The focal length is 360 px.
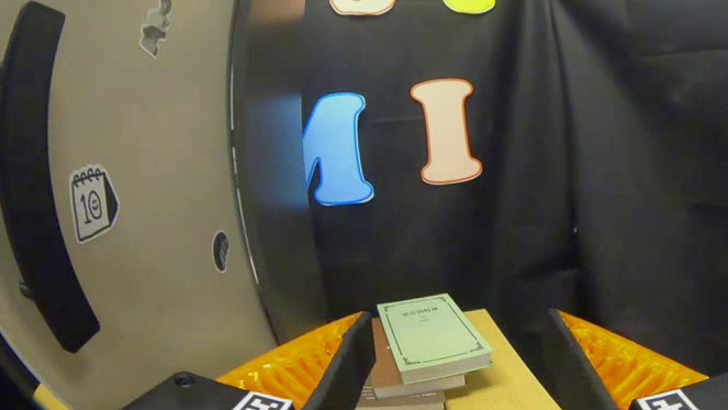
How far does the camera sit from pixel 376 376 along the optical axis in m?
0.56

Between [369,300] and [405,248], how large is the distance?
190 mm

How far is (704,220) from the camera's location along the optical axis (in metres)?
0.41

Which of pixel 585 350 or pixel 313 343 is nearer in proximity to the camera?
pixel 585 350

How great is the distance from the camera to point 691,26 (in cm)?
34.2

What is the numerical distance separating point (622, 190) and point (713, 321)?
39.0 cm

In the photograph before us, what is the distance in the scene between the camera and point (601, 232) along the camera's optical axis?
2.100 ft

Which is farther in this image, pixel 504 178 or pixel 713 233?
pixel 504 178

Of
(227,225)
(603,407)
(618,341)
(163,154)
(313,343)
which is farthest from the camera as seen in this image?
(227,225)

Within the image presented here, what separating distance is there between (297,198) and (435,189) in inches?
14.75

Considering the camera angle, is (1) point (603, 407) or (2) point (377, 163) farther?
(2) point (377, 163)

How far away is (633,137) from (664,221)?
0.687 ft

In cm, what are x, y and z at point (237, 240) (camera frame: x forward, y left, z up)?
(37.9, 14.5, -4.6)

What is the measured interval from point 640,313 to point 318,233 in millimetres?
781

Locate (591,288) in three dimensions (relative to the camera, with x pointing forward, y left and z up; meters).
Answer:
(0.684, -0.522, -0.244)

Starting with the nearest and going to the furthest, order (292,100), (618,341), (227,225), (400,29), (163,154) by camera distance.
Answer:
1. (618,341)
2. (163,154)
3. (227,225)
4. (292,100)
5. (400,29)

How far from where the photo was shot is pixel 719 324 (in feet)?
1.23

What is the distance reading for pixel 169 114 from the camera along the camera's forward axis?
257mm

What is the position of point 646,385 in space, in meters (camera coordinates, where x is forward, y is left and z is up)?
(0.067, -0.078, -0.067)

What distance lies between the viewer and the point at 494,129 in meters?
0.79

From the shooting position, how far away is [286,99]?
0.53 meters

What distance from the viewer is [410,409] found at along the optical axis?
515 mm

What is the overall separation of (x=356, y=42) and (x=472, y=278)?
0.75 metres
